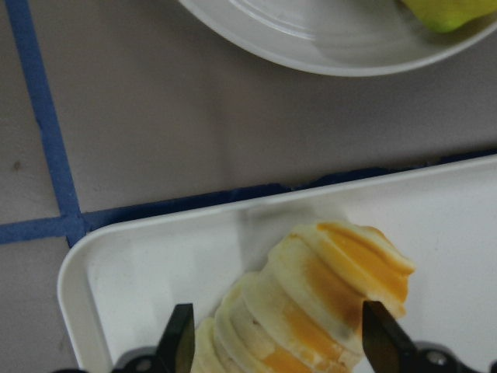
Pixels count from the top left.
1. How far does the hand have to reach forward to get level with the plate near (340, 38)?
about 1.3 cm
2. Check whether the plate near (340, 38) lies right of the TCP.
yes
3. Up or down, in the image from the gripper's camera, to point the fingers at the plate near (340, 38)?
up
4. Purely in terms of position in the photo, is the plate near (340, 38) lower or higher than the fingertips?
higher
